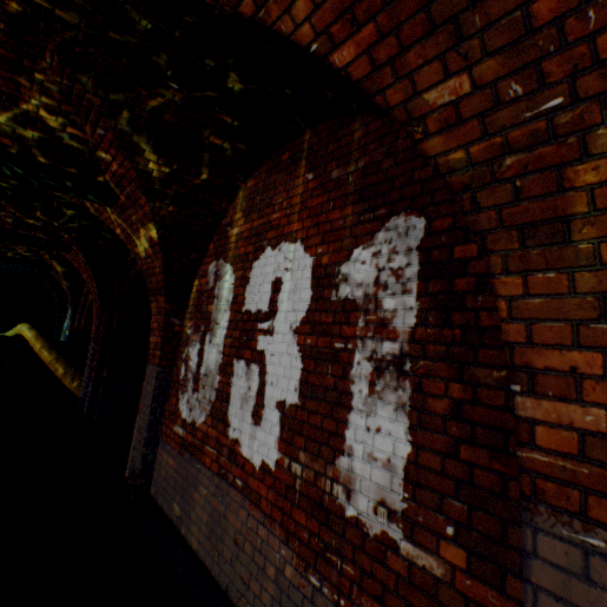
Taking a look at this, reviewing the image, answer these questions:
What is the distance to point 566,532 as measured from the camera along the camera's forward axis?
4.36 feet

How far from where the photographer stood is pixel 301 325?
10.1 ft

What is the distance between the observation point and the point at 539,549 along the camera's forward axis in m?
1.39

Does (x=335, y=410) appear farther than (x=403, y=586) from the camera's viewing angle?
Yes

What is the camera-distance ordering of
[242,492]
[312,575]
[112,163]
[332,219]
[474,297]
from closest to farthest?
[474,297] → [312,575] → [332,219] → [242,492] → [112,163]

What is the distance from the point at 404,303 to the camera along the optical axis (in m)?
2.28

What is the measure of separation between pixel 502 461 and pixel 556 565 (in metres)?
0.42

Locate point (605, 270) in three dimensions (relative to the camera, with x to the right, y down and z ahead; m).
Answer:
(1.02, -0.12, 1.25)

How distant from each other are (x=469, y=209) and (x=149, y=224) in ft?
13.4

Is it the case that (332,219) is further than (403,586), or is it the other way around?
(332,219)

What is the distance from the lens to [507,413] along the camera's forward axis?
68.1 inches

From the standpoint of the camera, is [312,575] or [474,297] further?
[312,575]

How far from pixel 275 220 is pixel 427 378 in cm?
226

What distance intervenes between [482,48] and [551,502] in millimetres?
1667

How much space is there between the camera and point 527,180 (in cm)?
139

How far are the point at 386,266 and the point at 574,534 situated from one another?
1.57 m

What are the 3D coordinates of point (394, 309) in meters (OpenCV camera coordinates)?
(0.57, 0.03, 2.34)

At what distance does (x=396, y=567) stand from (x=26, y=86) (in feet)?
15.1

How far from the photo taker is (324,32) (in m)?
1.71

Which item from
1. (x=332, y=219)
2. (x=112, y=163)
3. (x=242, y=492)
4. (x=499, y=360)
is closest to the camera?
(x=499, y=360)

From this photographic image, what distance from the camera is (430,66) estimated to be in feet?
4.88

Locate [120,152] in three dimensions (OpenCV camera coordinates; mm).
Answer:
(-1897, -1585, 3856)

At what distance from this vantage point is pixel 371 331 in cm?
246
